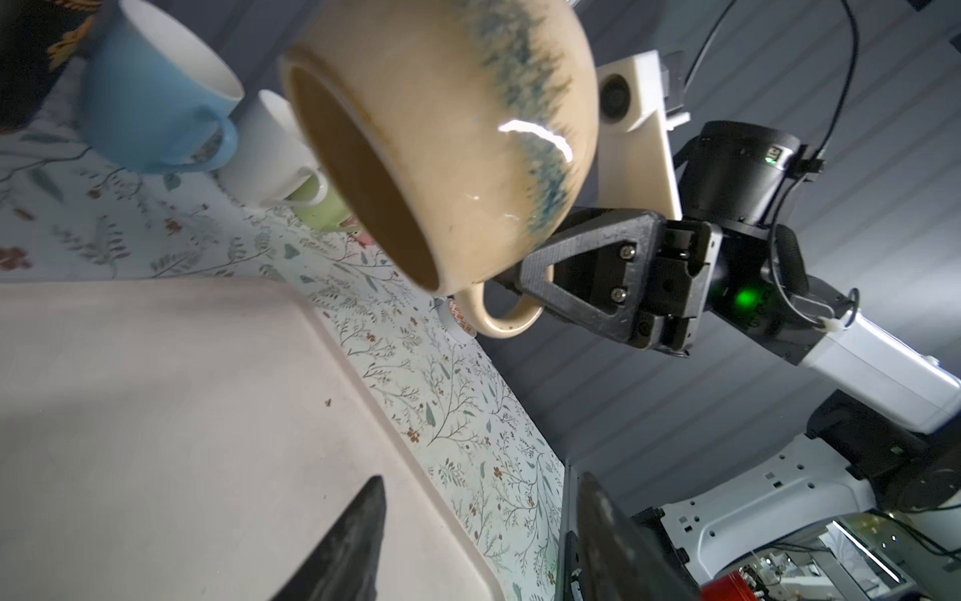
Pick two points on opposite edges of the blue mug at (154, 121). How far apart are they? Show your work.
True size ≈ 12.4 cm
Edge pixels: (131, 170), (196, 36)
Apparent size = √((196 − 131)² + (170 − 36)²) = 149 px
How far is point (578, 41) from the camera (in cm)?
9.4
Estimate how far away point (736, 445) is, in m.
0.66
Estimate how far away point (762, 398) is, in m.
0.64
